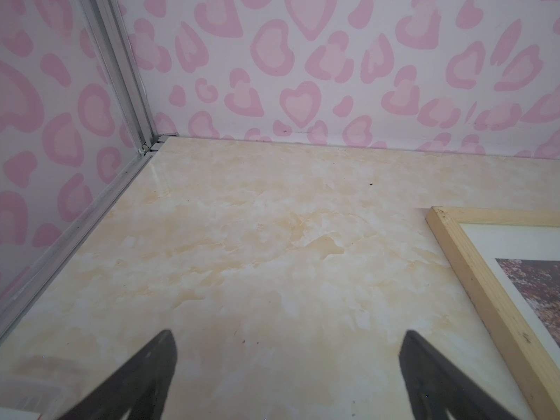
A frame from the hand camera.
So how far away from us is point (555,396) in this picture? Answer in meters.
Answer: Point (555,396) sits about 0.156 m away.
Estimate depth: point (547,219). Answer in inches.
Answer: About 11.1 in from the camera.
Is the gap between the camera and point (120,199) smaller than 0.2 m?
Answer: Nope.
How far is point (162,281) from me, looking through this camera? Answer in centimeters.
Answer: It's about 23.0 cm away.
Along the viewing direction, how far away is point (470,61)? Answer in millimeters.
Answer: It's roughly 365 mm from the lens.
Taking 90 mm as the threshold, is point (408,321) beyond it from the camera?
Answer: Yep.
